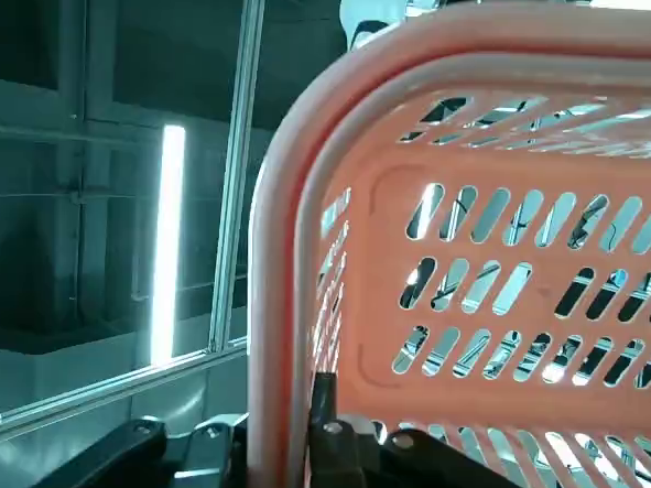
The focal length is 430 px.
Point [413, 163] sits 237 mm from the camera.
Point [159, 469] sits 96 mm from the camera.
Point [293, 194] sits 94 mm from the camera.
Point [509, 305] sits 249 mm from the camera.
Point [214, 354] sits 1197 mm from the camera.
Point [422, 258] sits 250 mm from the camera.
